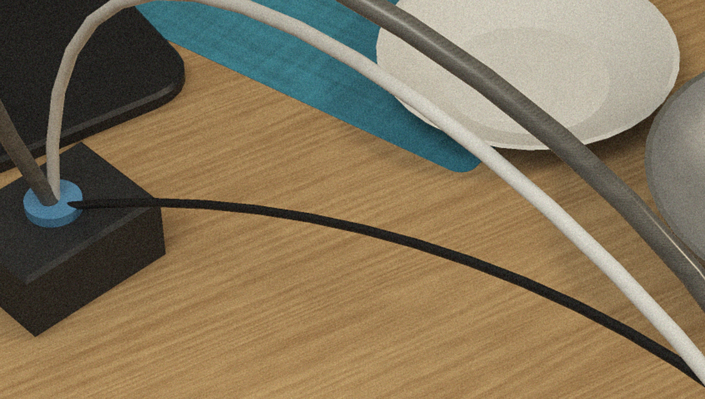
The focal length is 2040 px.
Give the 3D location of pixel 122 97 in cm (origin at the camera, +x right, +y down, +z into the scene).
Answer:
(-11.2, -5.0, 99.4)

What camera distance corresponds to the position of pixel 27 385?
871mm

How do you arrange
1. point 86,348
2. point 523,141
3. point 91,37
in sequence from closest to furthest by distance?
point 86,348
point 523,141
point 91,37

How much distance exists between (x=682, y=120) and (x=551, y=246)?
8.8 cm

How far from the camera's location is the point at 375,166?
38.18 inches

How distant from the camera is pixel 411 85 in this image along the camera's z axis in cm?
99.0

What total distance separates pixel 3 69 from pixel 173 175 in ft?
0.367

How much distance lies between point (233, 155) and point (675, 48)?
0.726ft

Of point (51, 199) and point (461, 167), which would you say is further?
point (461, 167)

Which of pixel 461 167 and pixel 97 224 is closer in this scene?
pixel 97 224

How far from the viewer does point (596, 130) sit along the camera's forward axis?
3.155ft

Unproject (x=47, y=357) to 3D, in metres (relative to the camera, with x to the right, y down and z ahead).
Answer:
(-0.132, 0.068, 0.883)

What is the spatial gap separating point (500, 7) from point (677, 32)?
0.091m

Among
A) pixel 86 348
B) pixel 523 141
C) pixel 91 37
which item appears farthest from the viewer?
pixel 91 37

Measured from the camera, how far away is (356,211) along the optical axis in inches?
37.29

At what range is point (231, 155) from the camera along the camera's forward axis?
977mm

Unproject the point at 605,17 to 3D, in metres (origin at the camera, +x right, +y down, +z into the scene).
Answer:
(0.128, -0.091, 1.030)

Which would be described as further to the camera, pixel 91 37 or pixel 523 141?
pixel 91 37

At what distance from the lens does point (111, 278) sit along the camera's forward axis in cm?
90.7

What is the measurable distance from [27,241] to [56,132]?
52 mm

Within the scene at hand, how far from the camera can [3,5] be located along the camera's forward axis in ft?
3.443

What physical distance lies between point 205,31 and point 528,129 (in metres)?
0.453

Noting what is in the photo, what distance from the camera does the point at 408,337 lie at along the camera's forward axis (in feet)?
2.914
